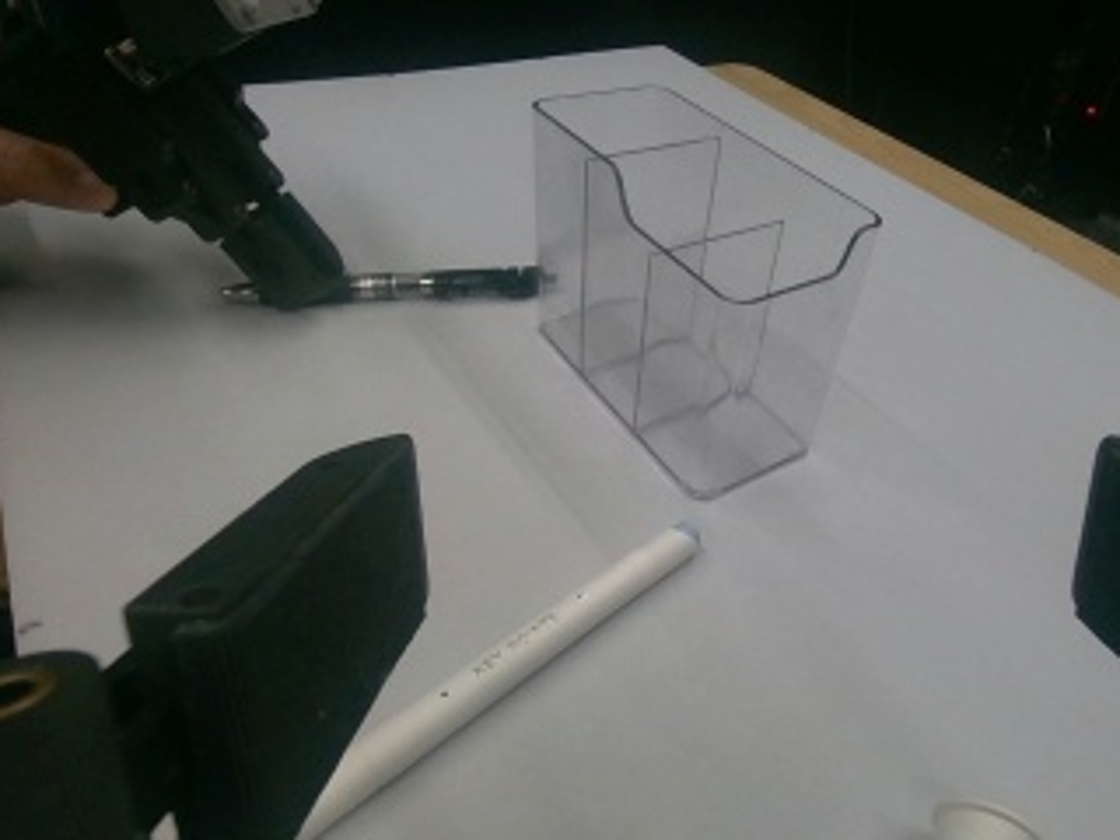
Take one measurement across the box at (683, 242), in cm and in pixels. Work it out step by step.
Actual size ≈ 12.1 cm
Edges: (626, 426), (720, 125)
Size in pixels = √((720 - 626)² + (426 - 125)²) = 315 px
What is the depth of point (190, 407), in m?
0.28
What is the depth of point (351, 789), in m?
0.18
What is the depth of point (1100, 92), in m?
1.87
